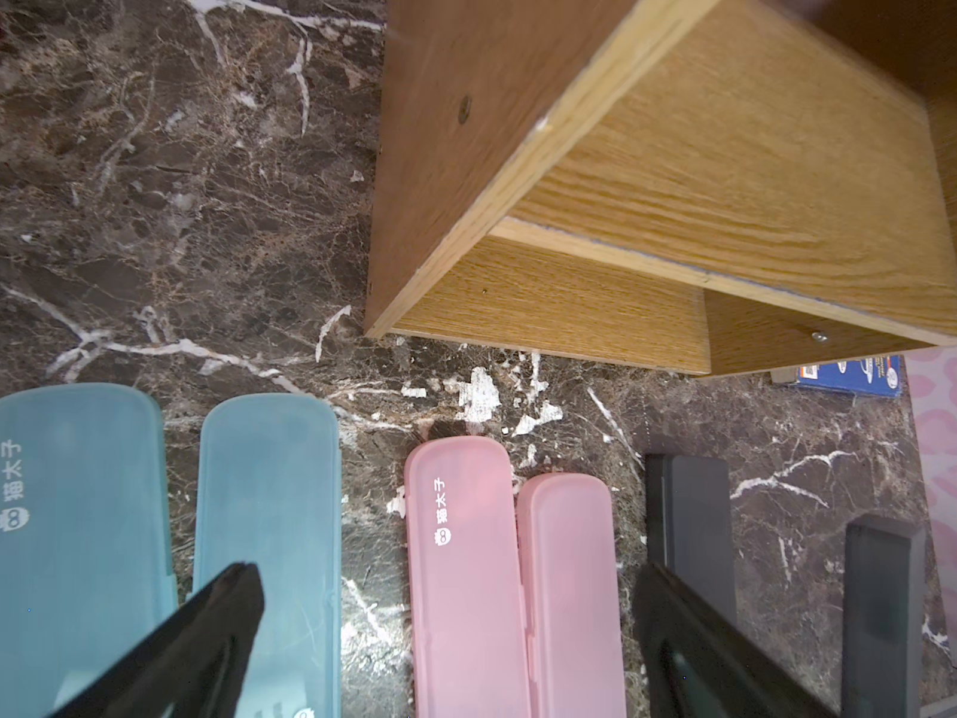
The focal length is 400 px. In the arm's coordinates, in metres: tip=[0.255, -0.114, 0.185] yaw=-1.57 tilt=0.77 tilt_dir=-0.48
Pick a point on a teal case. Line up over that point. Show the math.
Teal case: pixel (269, 440)
Going straight down, the gripper lands at: (336, 502)
Offset right in the image ≈ -0.039 m
Offset up in the image ≈ 0.034 m
Image right, in the arm's axes = (cos(yaw), sin(yaw)) = (cos(-1.57), sin(-1.57)) = (0.001, -1.000)
Image up, in the arm's axes = (-sin(yaw), cos(yaw)) = (1.000, 0.001)
Move = offset right × image right + offset up × image up = -0.039 × (0.001, -1.000) + 0.034 × (1.000, 0.001) = (0.034, 0.039) m
Target = tip + move = (0.255, -0.114) + (0.034, 0.039) = (0.289, -0.075) m
Distance to move = √(0.034² + 0.039²) = 0.052 m
Lined up before moving (within 0.02 m)? 0.052 ≥ 0.02, so no
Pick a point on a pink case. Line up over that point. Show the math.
Pink case: pixel (468, 641)
Going straight down, the gripper lands at: (336, 502)
Offset right in the image ≈ 0.084 m
Offset up in the image ≈ -0.082 m
Image right, in the arm's axes = (cos(yaw), sin(yaw)) = (cos(-1.57), sin(-1.57)) = (0.001, -1.000)
Image up, in the arm's axes = (-sin(yaw), cos(yaw)) = (1.000, 0.001)
Move = offset right × image right + offset up × image up = 0.084 × (0.001, -1.000) + (-0.082) × (1.000, 0.001) = (-0.082, -0.084) m
Target = tip + move = (0.255, -0.114) + (-0.082, -0.084) = (0.173, -0.198) m
Distance to move = √((-0.082)² + (-0.084)²) = 0.117 m
Lined up before moving (within 0.02 m)? 0.117 ≥ 0.02, so no
